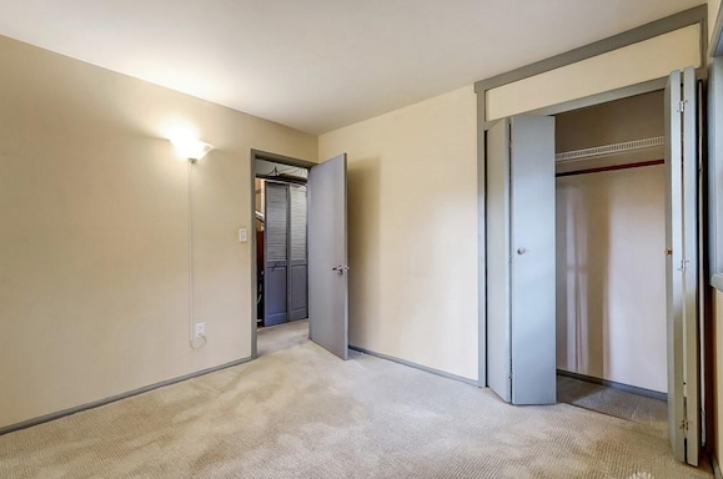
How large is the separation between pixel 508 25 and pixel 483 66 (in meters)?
0.48

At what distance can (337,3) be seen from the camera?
182 centimetres

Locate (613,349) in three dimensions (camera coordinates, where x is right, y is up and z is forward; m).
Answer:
(2.01, -0.88, 2.74)

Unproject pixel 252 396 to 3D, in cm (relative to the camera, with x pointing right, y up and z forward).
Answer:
(-81, -117, 258)

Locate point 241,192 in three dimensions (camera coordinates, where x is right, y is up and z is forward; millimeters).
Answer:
(-1149, 448, 3306)

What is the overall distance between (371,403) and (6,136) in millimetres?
2880

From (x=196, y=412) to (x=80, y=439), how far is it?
62 cm

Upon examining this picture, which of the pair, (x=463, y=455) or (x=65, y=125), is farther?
(x=65, y=125)

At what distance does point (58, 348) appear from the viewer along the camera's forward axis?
7.44ft

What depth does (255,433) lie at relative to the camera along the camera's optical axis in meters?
2.06

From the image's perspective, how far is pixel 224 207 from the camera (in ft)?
10.4

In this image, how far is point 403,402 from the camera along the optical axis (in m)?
2.48

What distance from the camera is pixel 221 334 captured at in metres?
3.15

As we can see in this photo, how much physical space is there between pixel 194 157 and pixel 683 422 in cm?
365

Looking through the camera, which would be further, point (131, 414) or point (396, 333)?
point (396, 333)

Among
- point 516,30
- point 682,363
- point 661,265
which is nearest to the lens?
point 682,363

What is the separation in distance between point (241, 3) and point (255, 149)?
5.60 ft

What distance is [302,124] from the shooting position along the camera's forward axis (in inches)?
145

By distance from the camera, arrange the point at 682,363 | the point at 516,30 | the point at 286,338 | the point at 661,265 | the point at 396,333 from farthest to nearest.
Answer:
the point at 286,338 → the point at 396,333 → the point at 661,265 → the point at 516,30 → the point at 682,363

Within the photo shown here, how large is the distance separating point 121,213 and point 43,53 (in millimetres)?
1103

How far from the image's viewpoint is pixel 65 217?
231cm

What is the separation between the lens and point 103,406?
2.42 meters

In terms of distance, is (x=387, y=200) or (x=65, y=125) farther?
(x=387, y=200)
